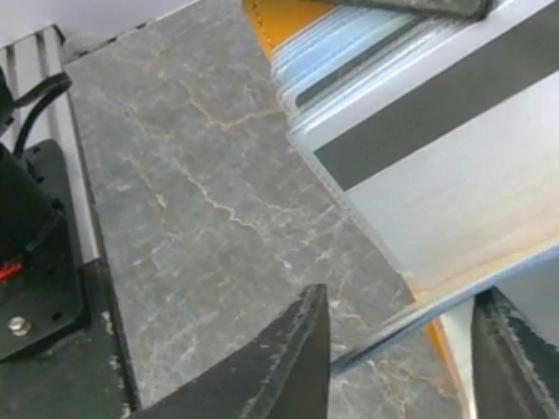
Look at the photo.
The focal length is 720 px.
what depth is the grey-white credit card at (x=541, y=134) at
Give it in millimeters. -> 149 millimeters
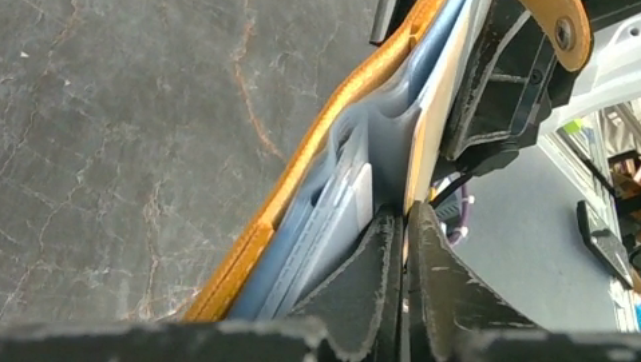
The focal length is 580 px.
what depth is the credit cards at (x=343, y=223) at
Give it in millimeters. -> 123 millimeters
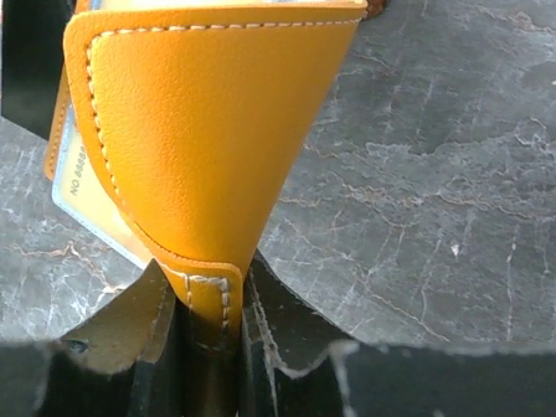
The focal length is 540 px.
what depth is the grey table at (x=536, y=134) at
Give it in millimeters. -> 216 millimeters
